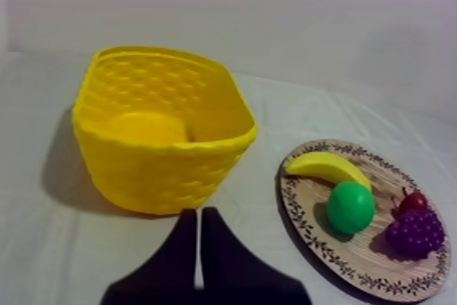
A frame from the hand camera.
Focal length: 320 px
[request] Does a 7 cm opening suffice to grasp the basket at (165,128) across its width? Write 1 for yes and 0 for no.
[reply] 0
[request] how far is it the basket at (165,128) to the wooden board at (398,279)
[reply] 40.0 cm
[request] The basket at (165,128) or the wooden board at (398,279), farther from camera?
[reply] the basket
